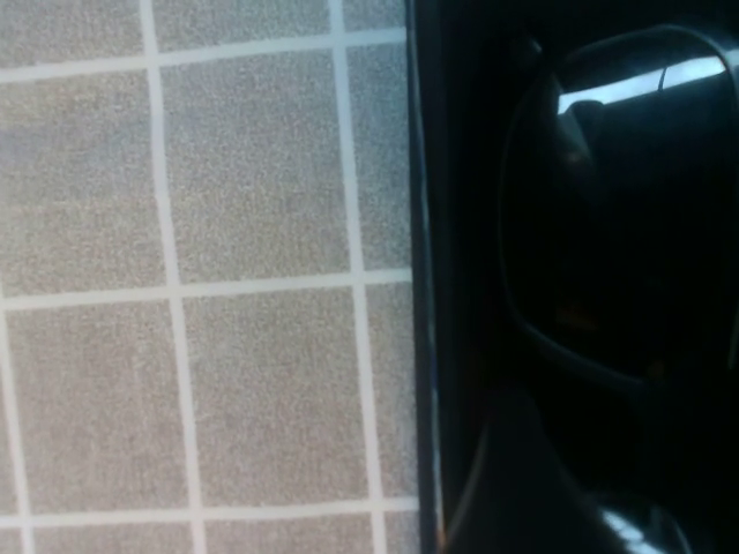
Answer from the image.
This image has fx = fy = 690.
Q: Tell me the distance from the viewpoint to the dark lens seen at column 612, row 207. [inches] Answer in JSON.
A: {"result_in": 5.3}
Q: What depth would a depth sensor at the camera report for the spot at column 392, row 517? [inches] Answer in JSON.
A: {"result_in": 5.9}
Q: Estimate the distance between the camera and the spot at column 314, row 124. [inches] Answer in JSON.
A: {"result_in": 5.8}
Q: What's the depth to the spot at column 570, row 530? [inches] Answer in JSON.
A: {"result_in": 2.7}
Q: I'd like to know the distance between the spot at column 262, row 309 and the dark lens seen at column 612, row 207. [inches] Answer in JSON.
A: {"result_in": 2.9}
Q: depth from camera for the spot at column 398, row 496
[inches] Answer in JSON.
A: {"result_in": 5.9}
